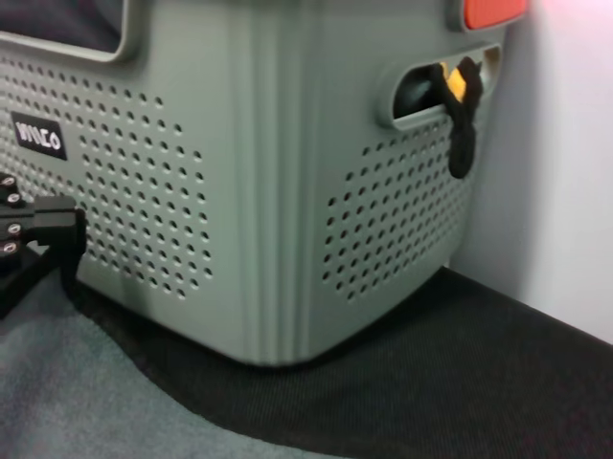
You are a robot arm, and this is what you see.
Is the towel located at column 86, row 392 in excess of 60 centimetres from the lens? No.
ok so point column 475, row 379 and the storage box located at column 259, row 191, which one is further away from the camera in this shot Point column 475, row 379.
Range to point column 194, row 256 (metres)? 0.291 metres.
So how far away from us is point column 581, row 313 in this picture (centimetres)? 41.6 centimetres.
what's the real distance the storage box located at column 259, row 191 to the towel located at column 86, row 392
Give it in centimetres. 13.3 centimetres.
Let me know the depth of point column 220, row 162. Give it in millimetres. 255 millimetres.
